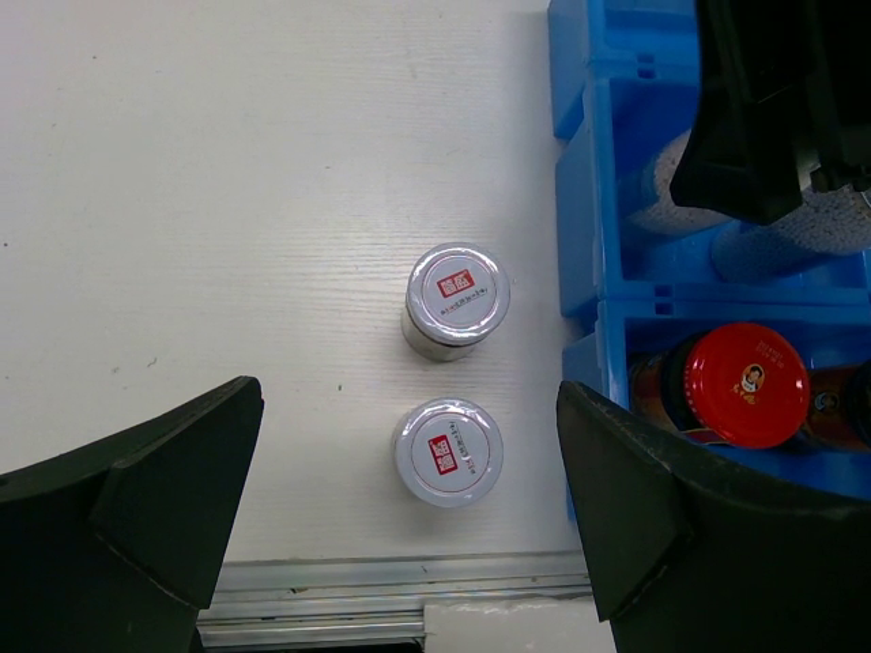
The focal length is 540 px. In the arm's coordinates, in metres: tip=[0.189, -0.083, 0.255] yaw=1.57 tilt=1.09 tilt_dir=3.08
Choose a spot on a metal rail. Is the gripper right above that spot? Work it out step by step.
Metal rail: at (342, 599)
Spot straight below the gripper: (378, 423)
Gap right in the picture: about -0.022 m
Gap up in the picture: about -0.122 m
Picture right, in the arm's axes = (cos(yaw), sin(yaw)) = (cos(1.57), sin(1.57)) = (0.001, 1.000)
Picture up, in the arm's axes = (-sin(yaw), cos(yaw)) = (-1.000, 0.001)
Move = gap right * picture right + gap up * picture up = -0.022 * (0.001, 1.000) + (-0.122) * (-1.000, 0.001) = (0.122, -0.022) m
New position = tip + move = (0.189, -0.083) + (0.122, -0.022) = (0.311, -0.105) m
Length of the move = sqrt(0.122^2 + (-0.022)^2) = 0.124 m
Lined up (within 0.02 m)? 0.124 >= 0.02, so no
